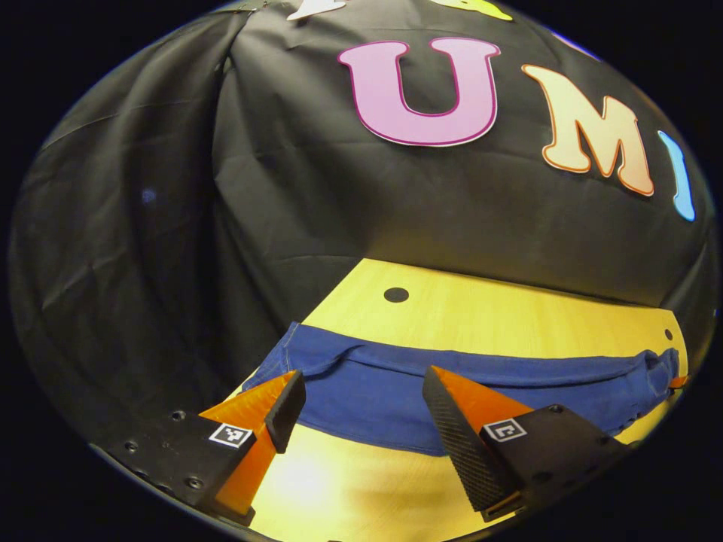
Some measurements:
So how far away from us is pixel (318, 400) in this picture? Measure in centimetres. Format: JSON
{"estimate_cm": 21.2}
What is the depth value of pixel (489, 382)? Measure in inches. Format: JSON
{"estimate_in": 8.1}
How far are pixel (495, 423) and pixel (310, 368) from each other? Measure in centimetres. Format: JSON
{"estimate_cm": 21.8}
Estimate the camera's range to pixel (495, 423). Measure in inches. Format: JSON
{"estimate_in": 2.4}
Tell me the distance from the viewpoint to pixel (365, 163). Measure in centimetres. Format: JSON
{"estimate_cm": 37.7}
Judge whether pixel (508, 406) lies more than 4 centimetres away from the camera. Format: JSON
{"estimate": true}
